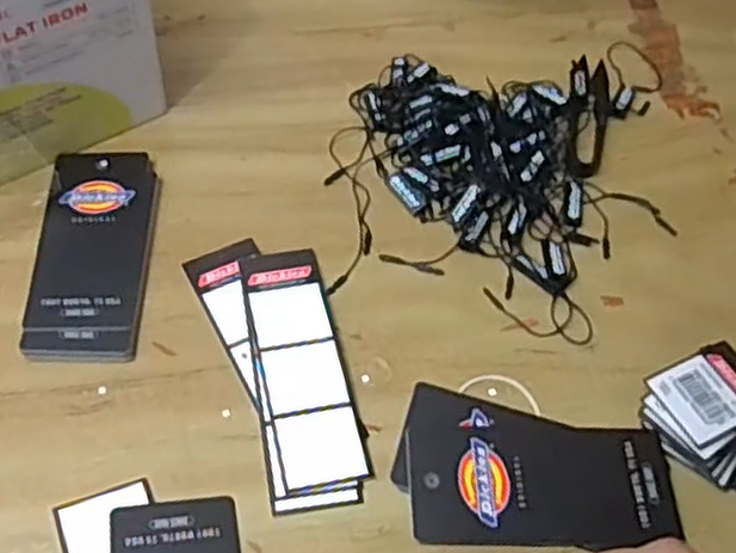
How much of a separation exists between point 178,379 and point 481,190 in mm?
185

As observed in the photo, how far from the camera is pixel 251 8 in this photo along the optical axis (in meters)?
0.528

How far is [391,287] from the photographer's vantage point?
1.362 feet

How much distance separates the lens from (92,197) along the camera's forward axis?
0.421 metres

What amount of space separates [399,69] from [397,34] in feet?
0.118

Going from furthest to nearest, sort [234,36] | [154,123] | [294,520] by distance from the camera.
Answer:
1. [234,36]
2. [154,123]
3. [294,520]

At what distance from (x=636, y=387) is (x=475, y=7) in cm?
27.4

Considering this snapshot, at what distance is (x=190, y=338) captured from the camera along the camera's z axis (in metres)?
0.389

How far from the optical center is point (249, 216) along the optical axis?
433 mm

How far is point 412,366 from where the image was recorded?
390 mm

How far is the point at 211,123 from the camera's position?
0.469 m

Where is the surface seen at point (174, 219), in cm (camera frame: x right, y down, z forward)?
(-9.9, -3.0, 42.6)

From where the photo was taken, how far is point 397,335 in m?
0.400

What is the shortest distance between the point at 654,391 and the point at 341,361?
141 mm

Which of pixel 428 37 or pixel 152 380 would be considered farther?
pixel 428 37

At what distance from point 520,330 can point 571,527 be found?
3.72 inches

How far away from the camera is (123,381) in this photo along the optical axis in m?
0.374

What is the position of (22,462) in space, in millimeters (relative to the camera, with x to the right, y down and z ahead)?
(-146, 78, 350)

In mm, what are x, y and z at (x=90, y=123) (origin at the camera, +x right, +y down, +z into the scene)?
(-148, -81, 438)

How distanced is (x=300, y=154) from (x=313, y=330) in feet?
0.376

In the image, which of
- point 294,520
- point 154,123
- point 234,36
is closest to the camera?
point 294,520

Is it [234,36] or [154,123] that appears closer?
[154,123]

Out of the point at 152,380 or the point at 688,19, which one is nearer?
the point at 152,380
